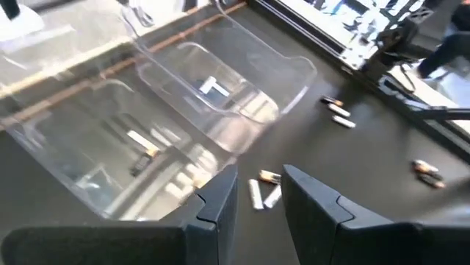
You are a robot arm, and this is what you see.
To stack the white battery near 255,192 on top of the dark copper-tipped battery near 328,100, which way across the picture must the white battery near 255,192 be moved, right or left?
right
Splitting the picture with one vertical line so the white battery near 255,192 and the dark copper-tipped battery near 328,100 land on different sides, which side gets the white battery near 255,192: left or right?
left
